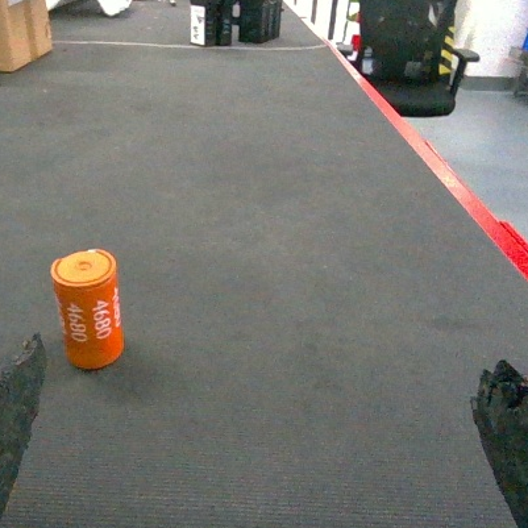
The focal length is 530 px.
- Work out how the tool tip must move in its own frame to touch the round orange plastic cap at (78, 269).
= 9.6 centimeters left / 13.2 centimeters down / 23.3 centimeters forward
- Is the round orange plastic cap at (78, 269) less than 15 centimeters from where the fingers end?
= no
